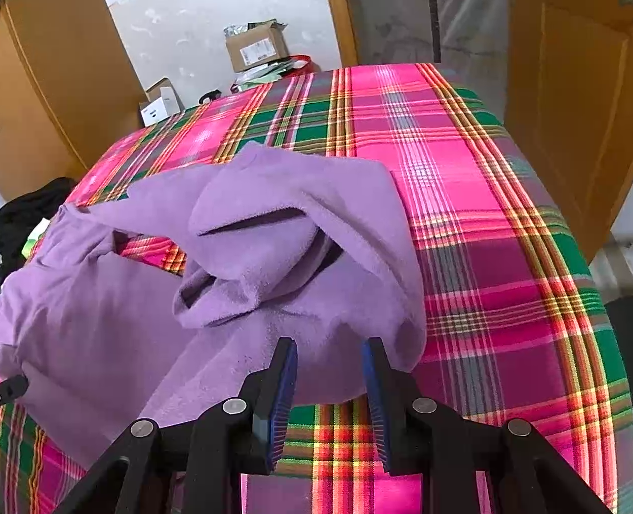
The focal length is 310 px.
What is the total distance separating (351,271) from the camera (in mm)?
180

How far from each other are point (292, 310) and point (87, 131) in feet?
4.189

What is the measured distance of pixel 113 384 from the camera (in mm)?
185

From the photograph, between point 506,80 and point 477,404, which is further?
point 506,80

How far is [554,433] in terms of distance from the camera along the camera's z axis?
0.108m

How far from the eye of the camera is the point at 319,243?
18.7 centimetres

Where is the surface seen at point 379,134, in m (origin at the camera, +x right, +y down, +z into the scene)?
(0.066, -0.131, 0.312)

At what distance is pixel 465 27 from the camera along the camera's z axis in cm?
107.8

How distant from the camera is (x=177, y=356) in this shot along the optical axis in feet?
0.619

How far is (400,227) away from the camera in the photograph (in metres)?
0.200

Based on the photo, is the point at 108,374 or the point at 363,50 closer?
the point at 108,374

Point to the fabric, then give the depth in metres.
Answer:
(274, 242), 0.182 metres

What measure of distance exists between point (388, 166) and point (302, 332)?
0.181m

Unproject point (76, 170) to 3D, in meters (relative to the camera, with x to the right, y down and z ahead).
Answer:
(-0.941, -0.343, 0.919)

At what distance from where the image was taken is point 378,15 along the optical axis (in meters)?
1.112

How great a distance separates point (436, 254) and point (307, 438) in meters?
0.141

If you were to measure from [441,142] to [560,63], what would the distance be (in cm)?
98.9

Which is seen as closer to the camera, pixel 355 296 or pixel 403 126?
pixel 355 296
